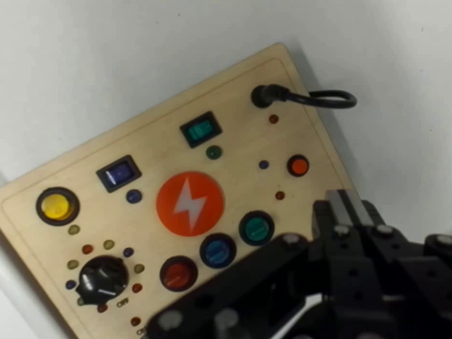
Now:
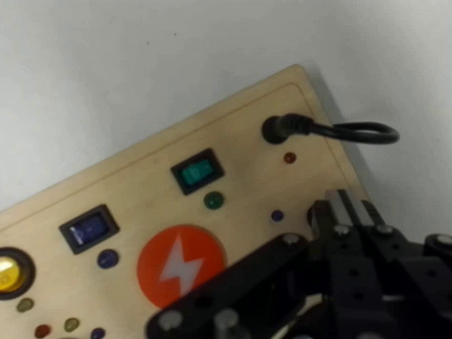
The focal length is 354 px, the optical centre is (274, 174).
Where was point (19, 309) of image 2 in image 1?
[69, 232]
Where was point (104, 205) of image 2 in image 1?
[129, 156]
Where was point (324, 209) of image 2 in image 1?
on the gripper
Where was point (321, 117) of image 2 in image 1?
[299, 86]
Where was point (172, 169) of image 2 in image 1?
[180, 127]
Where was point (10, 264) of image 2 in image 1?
[61, 200]
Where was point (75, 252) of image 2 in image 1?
[109, 191]
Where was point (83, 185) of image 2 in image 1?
[112, 140]
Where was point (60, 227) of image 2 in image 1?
[96, 172]
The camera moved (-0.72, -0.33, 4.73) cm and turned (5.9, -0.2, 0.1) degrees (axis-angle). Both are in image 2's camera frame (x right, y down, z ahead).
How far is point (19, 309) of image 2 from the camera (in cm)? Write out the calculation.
Match in image 1: (69, 232)
Lens distortion: small
Without the rotation = (69, 232) rotated by (-5.9, 0.2, -0.1) degrees = (66, 270)
Parallax in x = 66 − 19 = 47 px
Pixels from centre = 66 − 274 = -208 px
Depth = (focal length × move right − pixels from centre × move ahead) / parallax = (354 × (-0.72) − (-208) × 4.73) / 47 = (-254.88 − (-983.84)) / 47 = 728.96 / 47 = 15.5 cm
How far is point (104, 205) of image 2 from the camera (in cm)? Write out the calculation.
Match in image 1: (129, 156)
Lens distortion: small
Without the rotation = (129, 156) rotated by (-5.9, 0.2, -0.1) degrees = (130, 193)
Parallax in x = 130 − 104 = 26 px
Pixels from centre = 130 − 274 = -144 px
Depth = (focal length × move right − pixels from centre × move ahead) / parallax = (354 × (-0.72) − (-144) × 4.73) / 26 = (-254.88 − (-681.12)) / 26 = 426.24 / 26 = 16.4 cm
